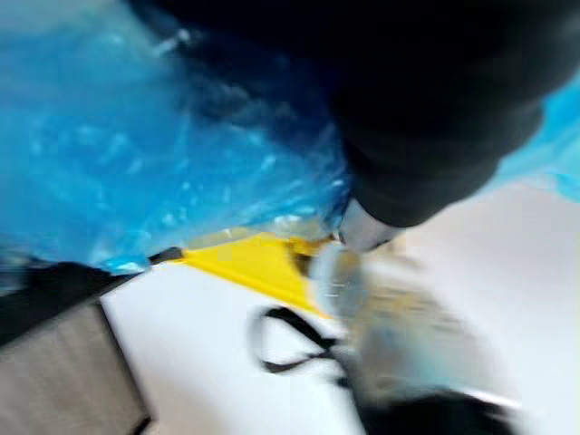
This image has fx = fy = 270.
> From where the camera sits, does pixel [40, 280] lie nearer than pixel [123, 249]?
no
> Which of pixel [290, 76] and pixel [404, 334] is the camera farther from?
pixel [404, 334]
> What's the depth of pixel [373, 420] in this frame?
3.3 inches
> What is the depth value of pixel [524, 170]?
6.8 inches
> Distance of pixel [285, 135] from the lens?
2.9 inches
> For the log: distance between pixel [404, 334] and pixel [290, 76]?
3.4 inches
